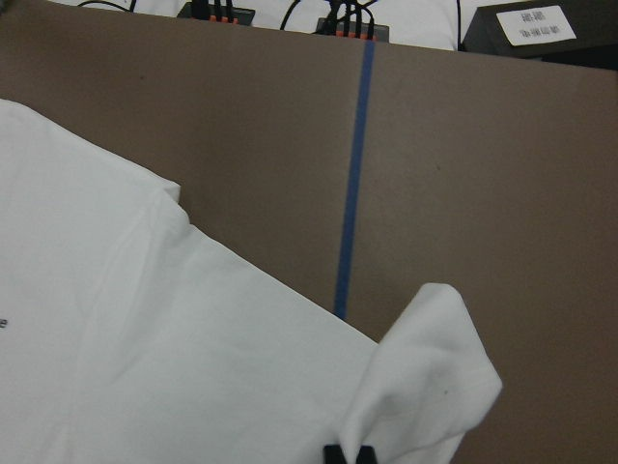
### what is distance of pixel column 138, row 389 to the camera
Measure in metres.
0.336

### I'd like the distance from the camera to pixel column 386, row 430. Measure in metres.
0.179

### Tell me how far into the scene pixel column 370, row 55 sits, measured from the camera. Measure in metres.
0.450

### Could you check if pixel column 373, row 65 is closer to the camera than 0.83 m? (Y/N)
Y

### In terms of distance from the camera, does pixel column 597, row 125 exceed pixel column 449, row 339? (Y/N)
Y

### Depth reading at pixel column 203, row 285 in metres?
0.365

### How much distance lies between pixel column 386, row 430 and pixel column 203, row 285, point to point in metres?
0.223

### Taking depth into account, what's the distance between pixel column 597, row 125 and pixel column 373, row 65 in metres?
0.222

